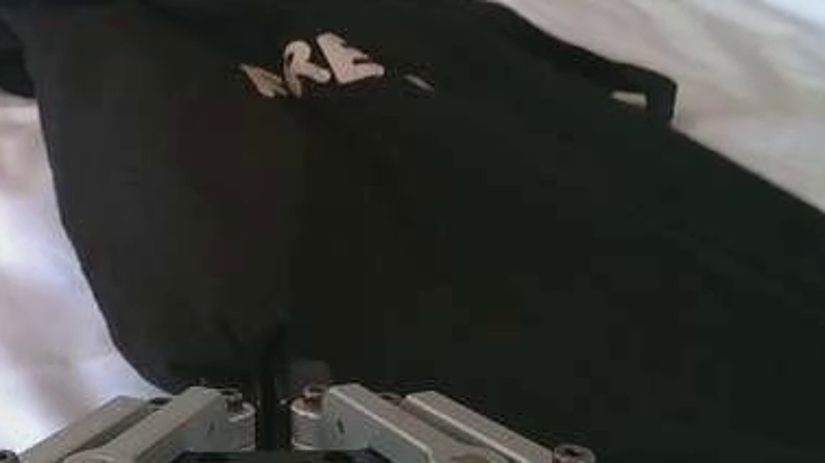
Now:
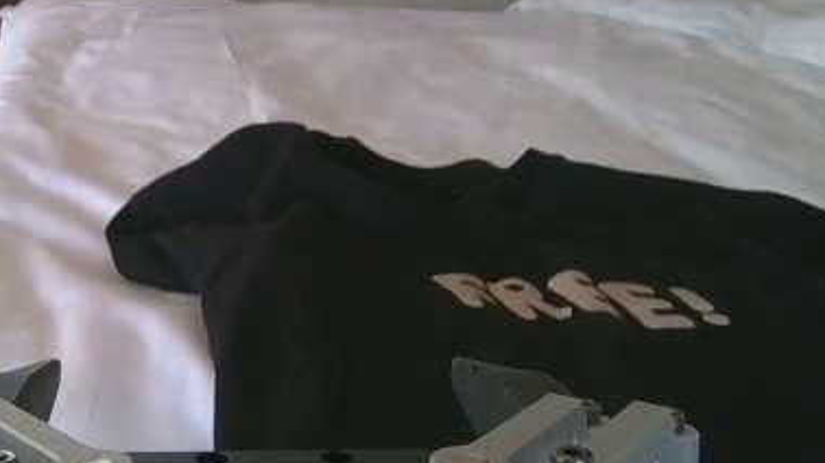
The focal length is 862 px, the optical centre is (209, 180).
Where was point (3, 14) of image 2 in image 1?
out of view
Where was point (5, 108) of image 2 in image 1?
out of view
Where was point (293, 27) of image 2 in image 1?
out of view
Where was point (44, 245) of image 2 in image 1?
out of view
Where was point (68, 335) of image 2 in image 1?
out of view
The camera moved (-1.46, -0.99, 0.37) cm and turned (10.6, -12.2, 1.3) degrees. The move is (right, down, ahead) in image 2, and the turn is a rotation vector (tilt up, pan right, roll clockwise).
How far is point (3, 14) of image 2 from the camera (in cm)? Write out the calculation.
Same point in image 1: out of view, so can't triangulate
Depth ≈ 170.9 cm
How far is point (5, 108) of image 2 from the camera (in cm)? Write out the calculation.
Same point in image 1: out of view, so can't triangulate
Depth ≈ 92.2 cm
